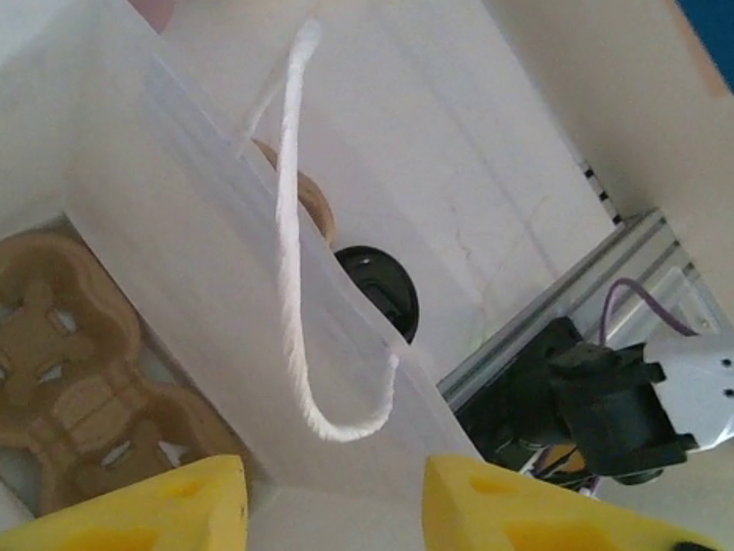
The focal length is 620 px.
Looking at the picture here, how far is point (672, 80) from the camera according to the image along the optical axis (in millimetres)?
626

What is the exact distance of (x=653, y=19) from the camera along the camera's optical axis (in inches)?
23.93

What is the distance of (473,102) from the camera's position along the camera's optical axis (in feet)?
1.980

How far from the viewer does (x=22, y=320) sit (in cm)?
34.2

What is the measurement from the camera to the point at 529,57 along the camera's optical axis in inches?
26.58

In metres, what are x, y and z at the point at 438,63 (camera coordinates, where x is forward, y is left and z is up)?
(0.593, -0.069, 0.205)

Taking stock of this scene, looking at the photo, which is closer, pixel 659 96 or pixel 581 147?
pixel 659 96

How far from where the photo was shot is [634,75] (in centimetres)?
64.8

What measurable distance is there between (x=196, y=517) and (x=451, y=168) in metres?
0.523

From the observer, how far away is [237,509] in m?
0.088

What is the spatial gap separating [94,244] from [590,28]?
21.90 inches

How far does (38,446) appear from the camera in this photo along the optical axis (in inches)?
12.58

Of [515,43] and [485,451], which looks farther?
[515,43]

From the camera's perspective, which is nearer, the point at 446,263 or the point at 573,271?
the point at 446,263

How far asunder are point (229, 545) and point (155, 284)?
25.8cm

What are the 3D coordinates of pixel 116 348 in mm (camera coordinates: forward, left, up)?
(352, 147, -43)
